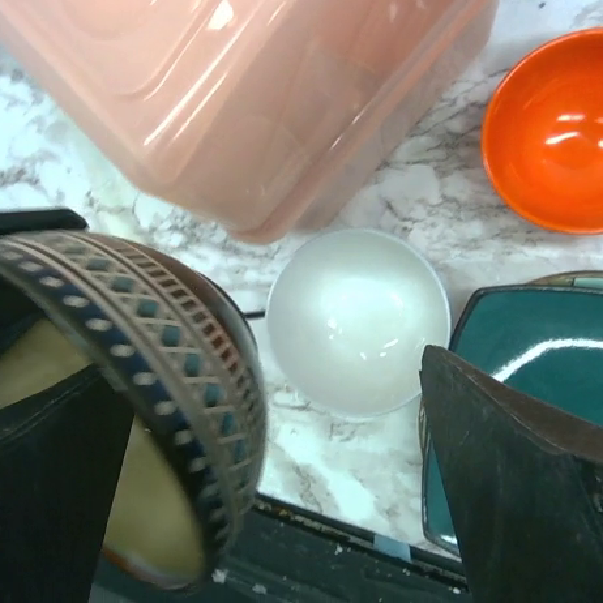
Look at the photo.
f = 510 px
Looking at the picture, would you say the white bowl at pixel column 356, row 306 is left or right of the orange bowl at pixel column 598, row 123?
left

To reach the orange bowl at pixel column 598, row 123 in this image, which way should the white bowl at pixel column 356, row 306 go vertically?
up

